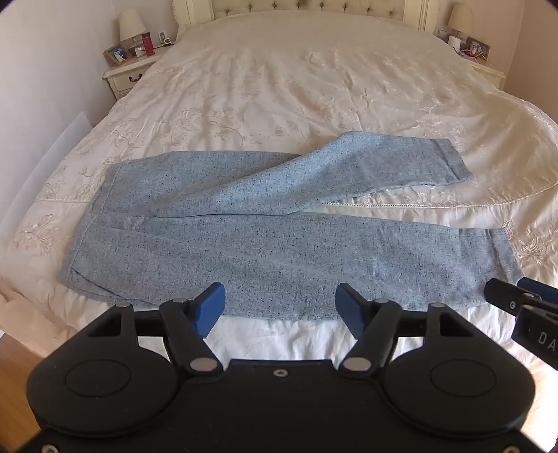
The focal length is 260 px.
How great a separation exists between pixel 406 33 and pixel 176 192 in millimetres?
1595

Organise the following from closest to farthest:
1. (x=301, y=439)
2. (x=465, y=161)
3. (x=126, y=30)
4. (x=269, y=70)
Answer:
(x=301, y=439)
(x=465, y=161)
(x=269, y=70)
(x=126, y=30)

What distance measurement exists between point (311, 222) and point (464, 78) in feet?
3.45

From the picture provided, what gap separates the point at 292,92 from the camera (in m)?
0.71

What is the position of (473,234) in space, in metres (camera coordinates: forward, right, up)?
(0.403, 0.369, -0.016)

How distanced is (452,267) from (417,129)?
0.40m

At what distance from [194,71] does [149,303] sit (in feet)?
3.13

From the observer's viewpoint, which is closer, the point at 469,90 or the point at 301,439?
the point at 301,439

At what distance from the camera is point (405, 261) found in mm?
391

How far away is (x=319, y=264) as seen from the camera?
1.319ft

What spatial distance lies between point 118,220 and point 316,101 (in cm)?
59.6

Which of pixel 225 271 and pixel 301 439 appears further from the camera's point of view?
pixel 225 271

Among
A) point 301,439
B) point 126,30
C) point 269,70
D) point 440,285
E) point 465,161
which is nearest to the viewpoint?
point 301,439

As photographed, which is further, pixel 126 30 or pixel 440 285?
pixel 126 30

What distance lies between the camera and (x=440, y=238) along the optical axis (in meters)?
0.41

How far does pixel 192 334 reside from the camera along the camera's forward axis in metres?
0.07

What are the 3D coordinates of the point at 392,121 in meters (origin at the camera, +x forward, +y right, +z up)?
(0.616, 0.298, 0.283)

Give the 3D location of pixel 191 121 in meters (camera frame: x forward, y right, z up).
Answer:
(0.651, -0.256, 0.293)

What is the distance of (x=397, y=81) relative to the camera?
2.520ft

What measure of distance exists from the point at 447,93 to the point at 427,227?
0.67 metres

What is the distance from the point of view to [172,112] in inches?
27.45

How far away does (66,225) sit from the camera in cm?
46.5

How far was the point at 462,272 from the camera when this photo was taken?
0.36 meters
